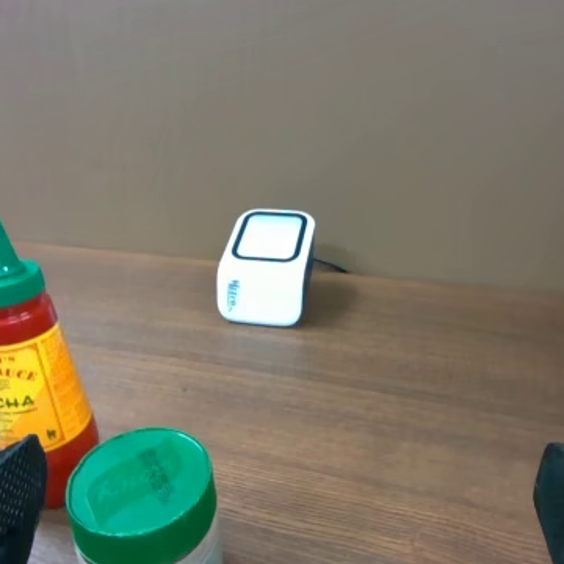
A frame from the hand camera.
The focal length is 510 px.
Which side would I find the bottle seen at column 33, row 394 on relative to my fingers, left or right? left
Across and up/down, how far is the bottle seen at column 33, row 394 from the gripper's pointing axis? 14.5 centimeters left, 10.3 centimeters down
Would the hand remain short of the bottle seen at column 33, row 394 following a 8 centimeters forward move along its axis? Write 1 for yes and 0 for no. 1
